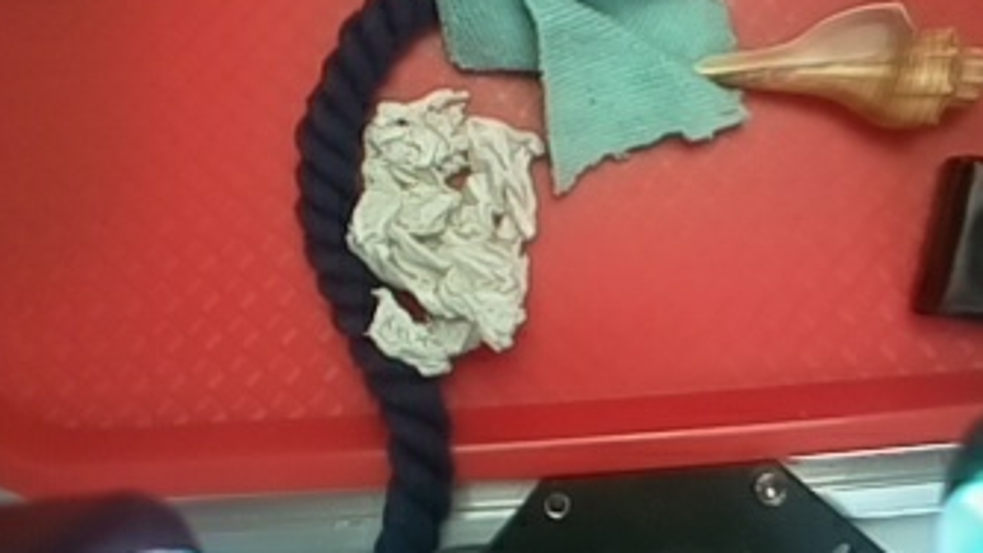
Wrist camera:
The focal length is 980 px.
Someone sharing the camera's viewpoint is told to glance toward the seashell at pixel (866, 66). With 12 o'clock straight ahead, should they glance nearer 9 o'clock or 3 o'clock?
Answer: 3 o'clock
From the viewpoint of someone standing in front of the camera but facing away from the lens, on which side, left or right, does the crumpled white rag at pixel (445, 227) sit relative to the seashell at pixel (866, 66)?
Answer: left
